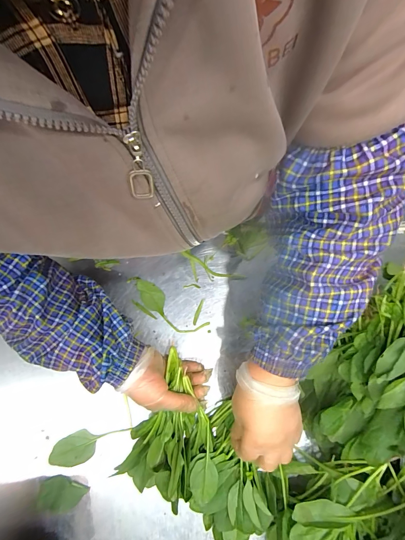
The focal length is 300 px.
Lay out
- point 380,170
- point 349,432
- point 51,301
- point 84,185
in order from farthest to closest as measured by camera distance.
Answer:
point 349,432 > point 51,301 > point 380,170 > point 84,185

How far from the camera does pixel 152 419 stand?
0.382 metres

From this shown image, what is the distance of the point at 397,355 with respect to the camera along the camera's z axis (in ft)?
1.044

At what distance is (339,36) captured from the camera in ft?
0.592

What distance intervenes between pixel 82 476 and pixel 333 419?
35.0 cm

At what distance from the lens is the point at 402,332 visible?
0.345m

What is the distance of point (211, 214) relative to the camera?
0.248 m

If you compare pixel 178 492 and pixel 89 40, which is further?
pixel 178 492

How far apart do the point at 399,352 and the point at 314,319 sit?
0.104m

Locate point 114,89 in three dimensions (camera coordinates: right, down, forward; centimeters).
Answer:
(-4.9, -9.8, 17.4)

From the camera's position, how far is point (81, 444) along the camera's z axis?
38.8 cm

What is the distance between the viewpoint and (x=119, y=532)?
1.197 feet

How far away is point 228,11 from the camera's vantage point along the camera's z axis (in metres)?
0.150

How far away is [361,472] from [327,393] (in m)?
0.097

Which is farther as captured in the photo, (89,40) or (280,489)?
(280,489)

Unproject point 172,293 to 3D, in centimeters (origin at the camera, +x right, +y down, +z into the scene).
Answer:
(-4.8, 4.0, 46.9)

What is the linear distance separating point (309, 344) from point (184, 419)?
0.199 metres

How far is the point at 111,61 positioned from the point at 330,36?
0.119 metres

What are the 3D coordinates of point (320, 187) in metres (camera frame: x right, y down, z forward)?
(0.102, -0.069, 0.275)

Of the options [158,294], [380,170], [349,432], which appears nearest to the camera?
[380,170]

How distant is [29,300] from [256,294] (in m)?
0.316

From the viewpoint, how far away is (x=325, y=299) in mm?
296
